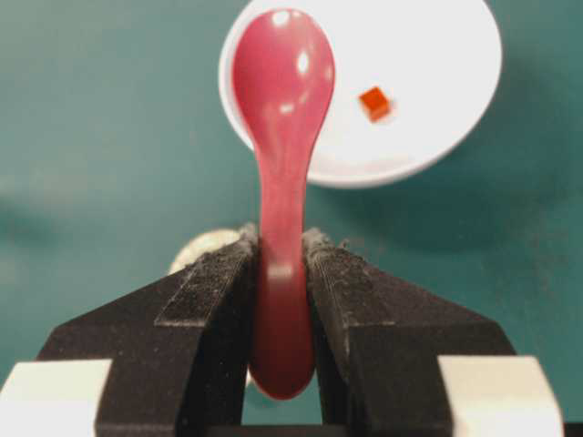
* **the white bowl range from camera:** 35.8 centimeters
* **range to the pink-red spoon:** 17.0 centimeters
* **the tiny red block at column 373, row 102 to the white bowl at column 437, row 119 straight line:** 4.1 centimeters
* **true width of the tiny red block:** 1.7 centimeters
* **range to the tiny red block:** 37.2 centimeters
